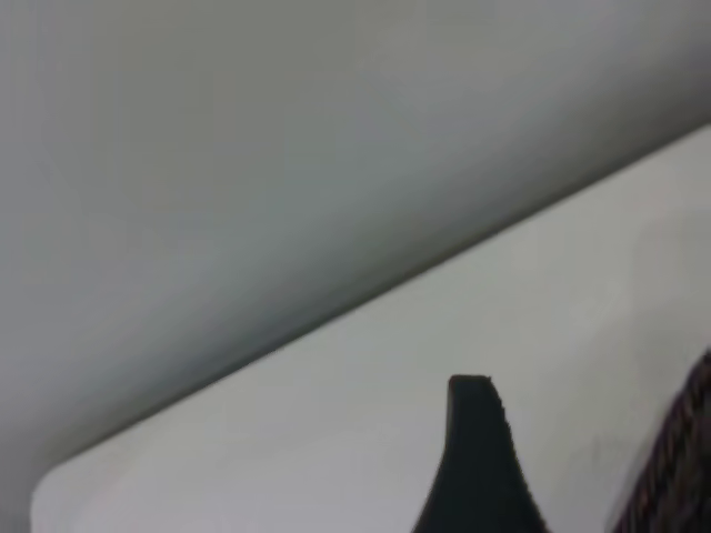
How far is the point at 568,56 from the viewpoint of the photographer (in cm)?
48.5

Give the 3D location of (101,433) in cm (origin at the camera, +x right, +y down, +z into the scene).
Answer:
(-23.2, 14.1, 60.9)

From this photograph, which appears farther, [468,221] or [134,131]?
[468,221]

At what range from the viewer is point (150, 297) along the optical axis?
1.642 ft

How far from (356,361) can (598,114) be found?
275mm

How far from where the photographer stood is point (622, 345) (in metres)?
0.453

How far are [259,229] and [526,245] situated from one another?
0.199m

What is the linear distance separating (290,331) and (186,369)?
0.094 meters

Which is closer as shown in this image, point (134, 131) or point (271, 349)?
point (134, 131)

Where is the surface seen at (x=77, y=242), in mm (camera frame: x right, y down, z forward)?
(-181, -20, 434)

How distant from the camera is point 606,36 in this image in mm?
487

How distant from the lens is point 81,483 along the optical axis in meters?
0.539

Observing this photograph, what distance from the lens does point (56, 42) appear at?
0.335 meters

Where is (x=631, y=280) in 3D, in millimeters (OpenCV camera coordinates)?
(185, 4, 473)

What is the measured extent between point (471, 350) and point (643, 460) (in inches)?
5.11

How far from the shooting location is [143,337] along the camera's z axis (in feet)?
1.746

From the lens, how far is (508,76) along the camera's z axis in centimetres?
47.6

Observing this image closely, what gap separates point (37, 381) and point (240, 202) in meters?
0.216

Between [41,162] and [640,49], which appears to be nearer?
[41,162]

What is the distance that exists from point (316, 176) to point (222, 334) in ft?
0.573

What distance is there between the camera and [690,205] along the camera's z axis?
0.487 meters
